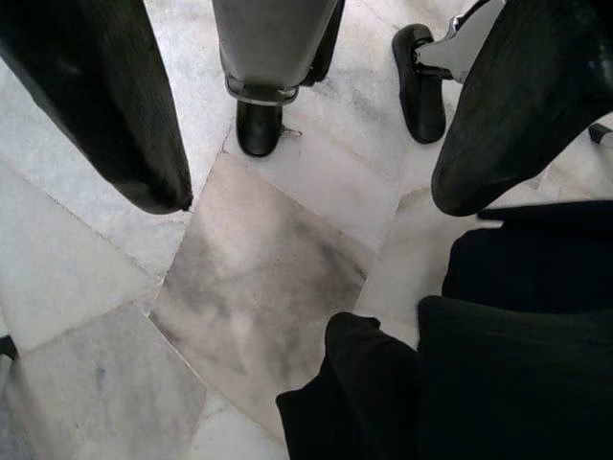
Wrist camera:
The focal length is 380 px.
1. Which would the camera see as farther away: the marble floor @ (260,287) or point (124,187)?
marble floor @ (260,287)
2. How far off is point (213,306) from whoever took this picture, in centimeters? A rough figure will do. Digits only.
59
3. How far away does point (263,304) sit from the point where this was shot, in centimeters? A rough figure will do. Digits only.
60
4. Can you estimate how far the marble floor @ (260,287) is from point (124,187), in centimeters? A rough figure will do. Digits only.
53
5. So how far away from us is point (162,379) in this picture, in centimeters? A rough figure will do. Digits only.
59
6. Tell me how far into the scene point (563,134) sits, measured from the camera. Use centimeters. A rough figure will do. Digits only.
7
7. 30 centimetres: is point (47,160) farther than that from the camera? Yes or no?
yes
